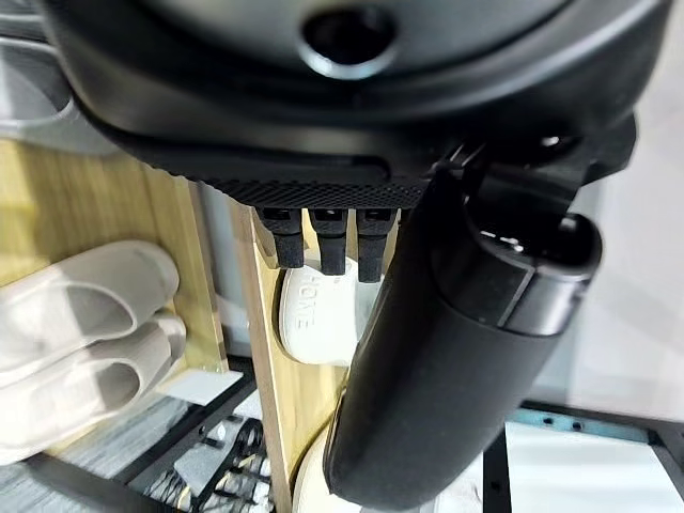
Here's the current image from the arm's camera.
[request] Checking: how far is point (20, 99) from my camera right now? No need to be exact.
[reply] Around 0.31 m.
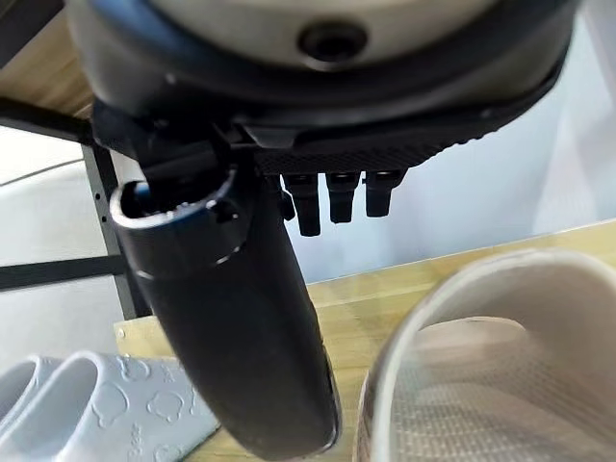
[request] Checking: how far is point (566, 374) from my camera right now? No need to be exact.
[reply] Around 0.15 m.
